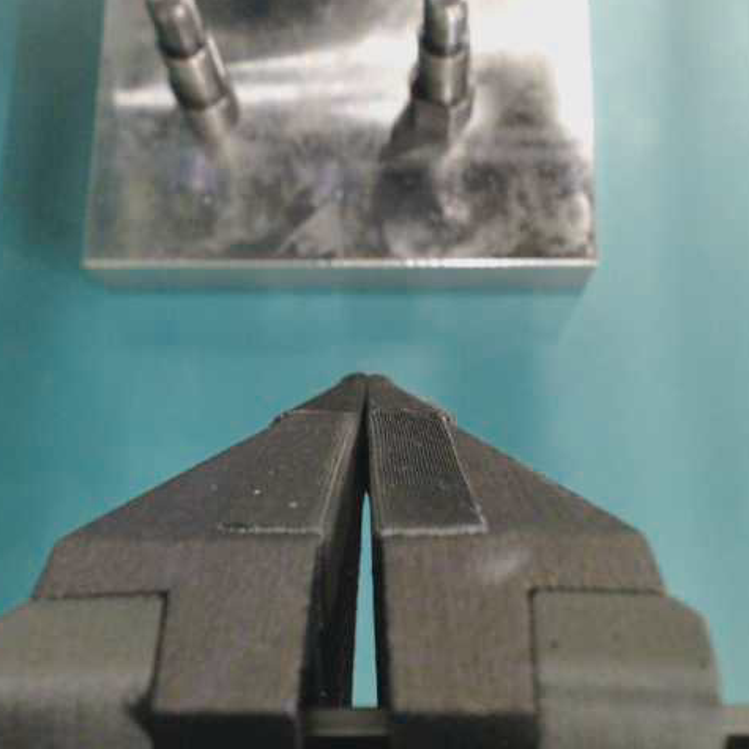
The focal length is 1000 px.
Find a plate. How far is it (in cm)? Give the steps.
Position in the image: (346, 229)
Edges: (93, 139), (592, 139)
Size in the image = 592 - 93 = 499 px
Real size ≈ 15.1 cm
Distance from the camera = focal length · real size / size in the image = 1000 · 15.1 / 499 = 30.3 cm
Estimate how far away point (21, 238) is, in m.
0.32
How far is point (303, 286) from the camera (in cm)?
31.1
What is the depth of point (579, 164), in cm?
29.8
